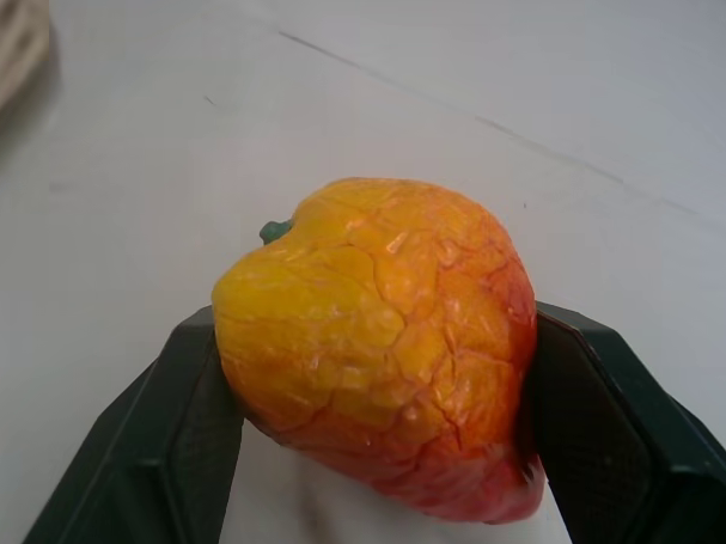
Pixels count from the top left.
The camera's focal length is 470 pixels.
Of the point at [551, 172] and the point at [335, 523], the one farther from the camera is the point at [551, 172].
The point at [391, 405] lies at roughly 6.3 centimetres from the camera.
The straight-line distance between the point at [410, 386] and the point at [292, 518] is 5.3 centimetres.
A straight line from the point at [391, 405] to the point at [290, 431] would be 1.7 centimetres long.
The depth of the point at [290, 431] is 6.9 centimetres.
